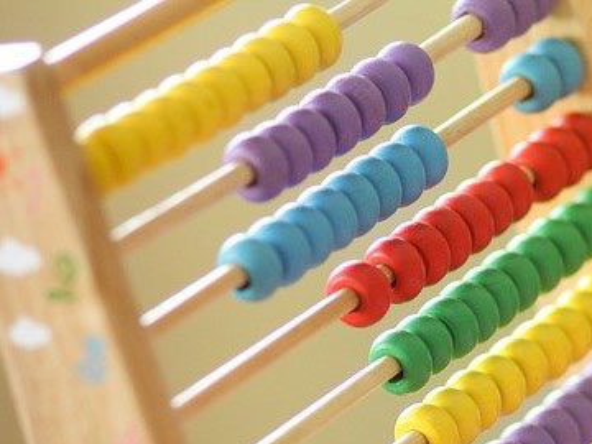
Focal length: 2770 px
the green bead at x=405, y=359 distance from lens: 0.74 m
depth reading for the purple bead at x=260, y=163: 0.70 m
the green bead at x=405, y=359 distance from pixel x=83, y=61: 0.15 m
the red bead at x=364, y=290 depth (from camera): 0.73 m
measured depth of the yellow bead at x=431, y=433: 0.75 m
